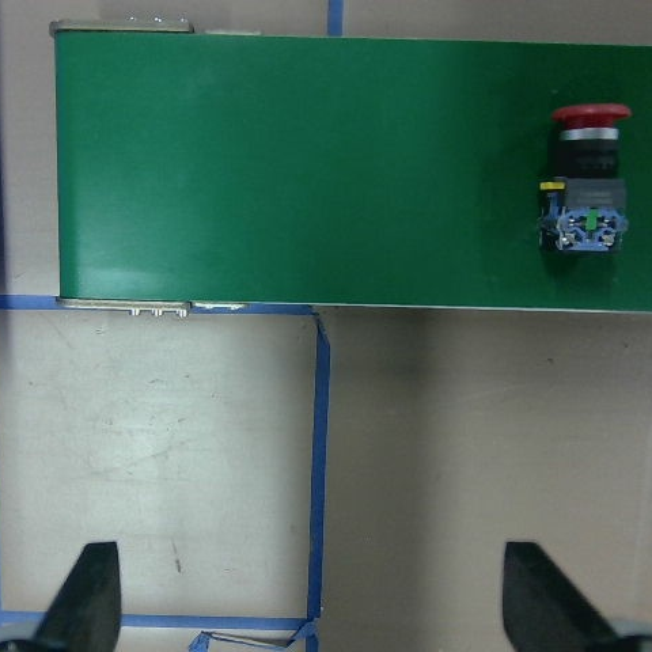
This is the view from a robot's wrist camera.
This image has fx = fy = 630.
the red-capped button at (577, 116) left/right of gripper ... Right
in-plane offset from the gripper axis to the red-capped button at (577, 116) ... 157 millimetres right and 153 millimetres up
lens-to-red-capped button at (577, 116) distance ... 348 millimetres
